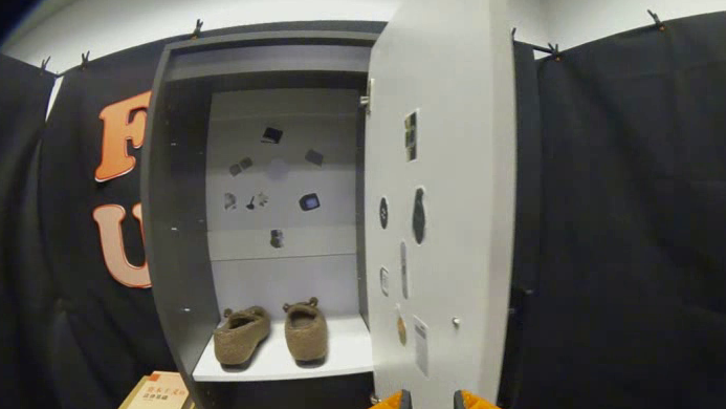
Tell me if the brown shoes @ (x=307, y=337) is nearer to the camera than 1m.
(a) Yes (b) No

(a)

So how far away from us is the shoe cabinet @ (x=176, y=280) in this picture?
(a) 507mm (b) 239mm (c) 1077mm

(a)

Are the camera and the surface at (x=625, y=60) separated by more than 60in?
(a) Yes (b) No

(b)

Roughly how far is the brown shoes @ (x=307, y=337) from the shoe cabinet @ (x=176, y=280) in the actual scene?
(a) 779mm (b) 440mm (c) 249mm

(c)

